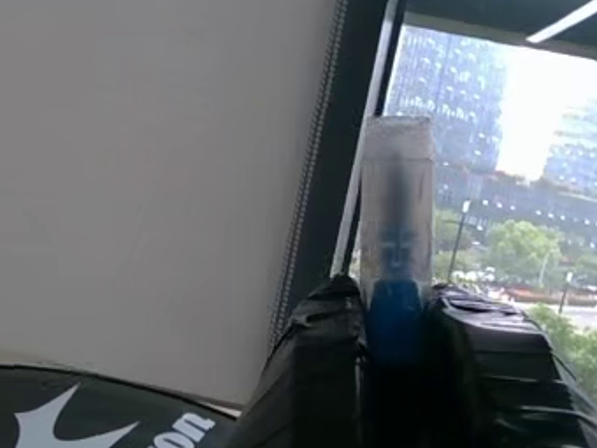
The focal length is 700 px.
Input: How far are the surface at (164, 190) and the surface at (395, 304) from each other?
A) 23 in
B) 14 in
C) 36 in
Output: A
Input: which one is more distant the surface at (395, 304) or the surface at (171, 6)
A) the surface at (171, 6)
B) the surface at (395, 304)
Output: A
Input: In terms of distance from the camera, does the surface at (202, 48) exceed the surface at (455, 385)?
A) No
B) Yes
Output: B
